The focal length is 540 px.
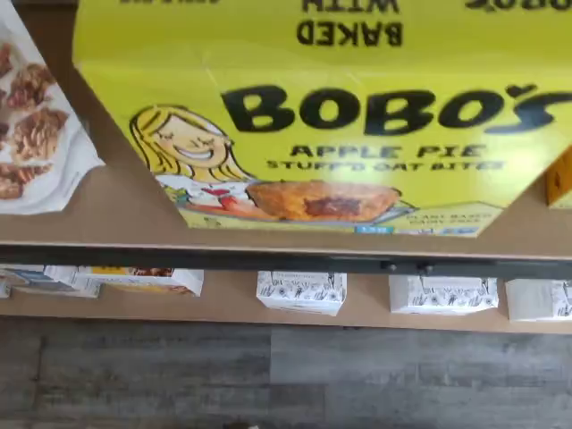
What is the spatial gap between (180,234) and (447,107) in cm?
17.4

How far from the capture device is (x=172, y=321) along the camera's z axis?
3.268 feet

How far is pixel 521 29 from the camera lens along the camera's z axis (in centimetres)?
14.4

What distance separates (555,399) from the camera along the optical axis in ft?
3.06

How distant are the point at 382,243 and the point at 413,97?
13.8 centimetres

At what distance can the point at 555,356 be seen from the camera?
95.2 cm

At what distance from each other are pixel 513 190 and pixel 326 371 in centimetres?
79.2

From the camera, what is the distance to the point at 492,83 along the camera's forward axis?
0.15m

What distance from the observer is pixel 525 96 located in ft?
0.50

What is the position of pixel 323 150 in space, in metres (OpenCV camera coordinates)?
(0.011, -0.025, 0.186)

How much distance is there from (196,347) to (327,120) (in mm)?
876

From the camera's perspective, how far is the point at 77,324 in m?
1.00

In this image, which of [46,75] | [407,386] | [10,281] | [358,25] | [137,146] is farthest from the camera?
[407,386]

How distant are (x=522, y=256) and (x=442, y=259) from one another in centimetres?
4.0

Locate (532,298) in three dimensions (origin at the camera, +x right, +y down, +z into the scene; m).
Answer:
(0.352, 0.110, 0.801)

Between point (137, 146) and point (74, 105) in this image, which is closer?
point (137, 146)

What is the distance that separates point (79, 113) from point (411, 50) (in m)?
0.23

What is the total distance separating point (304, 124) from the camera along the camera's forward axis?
170 millimetres

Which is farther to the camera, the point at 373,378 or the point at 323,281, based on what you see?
the point at 373,378

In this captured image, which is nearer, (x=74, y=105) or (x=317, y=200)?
(x=317, y=200)

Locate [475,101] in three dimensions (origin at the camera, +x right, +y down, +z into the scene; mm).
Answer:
(52, -35, 155)

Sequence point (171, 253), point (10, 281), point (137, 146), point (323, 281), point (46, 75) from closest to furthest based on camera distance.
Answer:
1. point (137, 146)
2. point (46, 75)
3. point (171, 253)
4. point (323, 281)
5. point (10, 281)

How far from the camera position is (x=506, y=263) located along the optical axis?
0.29m
